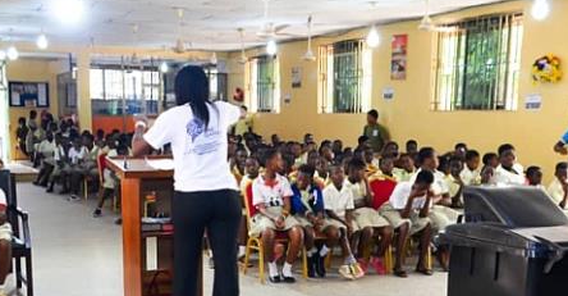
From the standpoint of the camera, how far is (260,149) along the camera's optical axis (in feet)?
24.2

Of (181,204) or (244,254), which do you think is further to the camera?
(244,254)

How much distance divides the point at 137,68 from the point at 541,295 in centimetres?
1477

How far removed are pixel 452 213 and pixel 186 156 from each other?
3.40m

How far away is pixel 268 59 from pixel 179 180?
1158 cm

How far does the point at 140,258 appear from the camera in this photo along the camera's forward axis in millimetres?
3794

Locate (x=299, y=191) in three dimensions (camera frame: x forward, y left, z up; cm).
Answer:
(544, -15, -40)

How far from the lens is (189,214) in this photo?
131 inches

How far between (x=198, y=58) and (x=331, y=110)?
5348 mm

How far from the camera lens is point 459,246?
2.51m

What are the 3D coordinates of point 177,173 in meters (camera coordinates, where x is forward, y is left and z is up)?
(3.38, 0.60, -0.15)

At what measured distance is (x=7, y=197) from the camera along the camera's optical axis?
4.88 metres

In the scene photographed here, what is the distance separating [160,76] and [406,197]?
996 centimetres

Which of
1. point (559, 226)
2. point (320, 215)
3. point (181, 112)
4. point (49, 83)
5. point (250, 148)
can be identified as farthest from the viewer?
point (49, 83)

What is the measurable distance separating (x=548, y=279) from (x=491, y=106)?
6385 mm

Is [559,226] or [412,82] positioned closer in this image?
[559,226]

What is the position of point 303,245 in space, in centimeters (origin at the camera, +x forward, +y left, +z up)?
(519, -17, -85)

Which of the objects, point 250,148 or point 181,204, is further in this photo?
point 250,148

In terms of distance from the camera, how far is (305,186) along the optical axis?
5.43 m

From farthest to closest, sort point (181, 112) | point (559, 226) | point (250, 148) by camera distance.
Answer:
point (250, 148), point (181, 112), point (559, 226)

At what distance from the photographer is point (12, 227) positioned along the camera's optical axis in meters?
4.85

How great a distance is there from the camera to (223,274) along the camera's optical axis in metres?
3.41

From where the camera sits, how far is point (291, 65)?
1342 cm
